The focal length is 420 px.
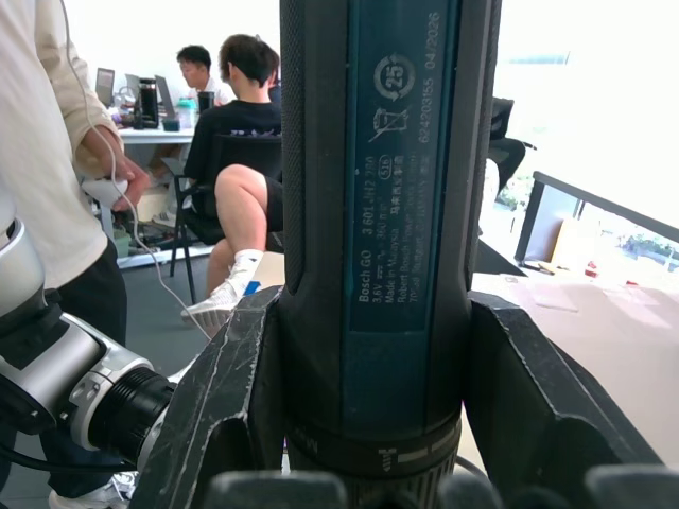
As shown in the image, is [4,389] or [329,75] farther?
[4,389]

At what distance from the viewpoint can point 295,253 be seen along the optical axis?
0.233 feet

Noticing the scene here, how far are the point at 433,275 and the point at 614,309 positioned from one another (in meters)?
0.673

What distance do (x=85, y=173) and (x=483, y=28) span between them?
83.5cm

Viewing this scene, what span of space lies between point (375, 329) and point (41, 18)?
83.8 centimetres

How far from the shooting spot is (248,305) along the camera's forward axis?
3.15 inches

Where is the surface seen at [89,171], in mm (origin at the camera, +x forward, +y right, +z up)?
(734, -449, 143)

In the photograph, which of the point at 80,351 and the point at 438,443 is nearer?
the point at 438,443

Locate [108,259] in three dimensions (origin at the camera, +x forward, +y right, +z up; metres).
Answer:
(0.806, -0.455, -0.016)

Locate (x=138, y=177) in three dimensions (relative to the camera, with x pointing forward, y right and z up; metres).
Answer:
(0.750, -0.369, 0.134)

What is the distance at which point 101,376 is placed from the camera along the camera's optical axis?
26.0cm

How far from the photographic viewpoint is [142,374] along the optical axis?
0.900 feet

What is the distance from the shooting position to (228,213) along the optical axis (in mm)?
1229

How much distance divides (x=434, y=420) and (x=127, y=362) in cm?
25.7

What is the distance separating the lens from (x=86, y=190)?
2.430 feet

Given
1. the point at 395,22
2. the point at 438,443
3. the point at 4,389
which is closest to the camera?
the point at 395,22

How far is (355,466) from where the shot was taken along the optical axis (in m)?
0.076

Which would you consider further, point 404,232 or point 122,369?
point 122,369

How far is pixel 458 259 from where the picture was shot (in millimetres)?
69

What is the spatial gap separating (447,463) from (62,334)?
268 millimetres

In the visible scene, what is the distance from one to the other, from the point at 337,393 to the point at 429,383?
0.016 metres

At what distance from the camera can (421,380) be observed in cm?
7.4

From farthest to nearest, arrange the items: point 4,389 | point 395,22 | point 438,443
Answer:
point 4,389 → point 438,443 → point 395,22
